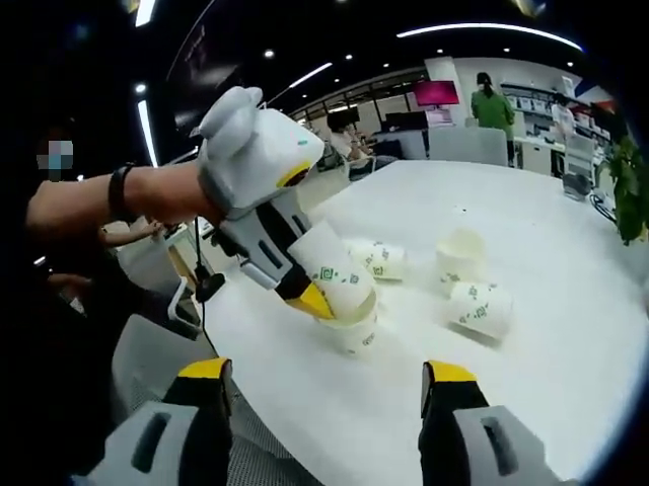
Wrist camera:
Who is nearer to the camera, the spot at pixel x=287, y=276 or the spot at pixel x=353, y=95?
The spot at pixel x=287, y=276

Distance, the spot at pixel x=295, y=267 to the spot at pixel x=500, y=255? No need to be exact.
37 cm

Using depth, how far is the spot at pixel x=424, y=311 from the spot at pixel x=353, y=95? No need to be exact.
578 cm

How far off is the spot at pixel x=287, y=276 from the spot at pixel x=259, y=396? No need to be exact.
19 cm

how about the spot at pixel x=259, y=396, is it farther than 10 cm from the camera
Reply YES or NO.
YES

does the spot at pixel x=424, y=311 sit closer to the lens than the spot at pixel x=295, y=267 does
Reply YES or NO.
NO

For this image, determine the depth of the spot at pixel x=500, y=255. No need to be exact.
30 cm

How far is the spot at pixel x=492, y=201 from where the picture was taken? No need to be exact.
45 cm

